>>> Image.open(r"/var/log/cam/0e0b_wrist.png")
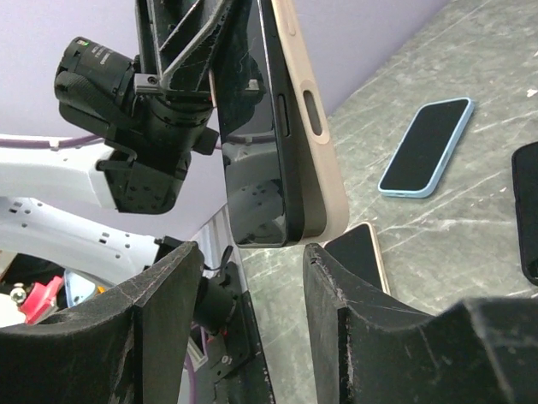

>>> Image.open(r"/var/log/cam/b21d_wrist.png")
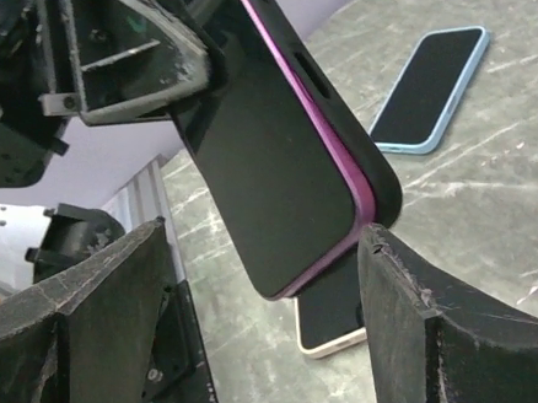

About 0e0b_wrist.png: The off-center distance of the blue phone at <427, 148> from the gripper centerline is 8.1 in to the right.
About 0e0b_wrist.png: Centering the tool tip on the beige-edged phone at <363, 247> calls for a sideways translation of 4.7 in to the right.
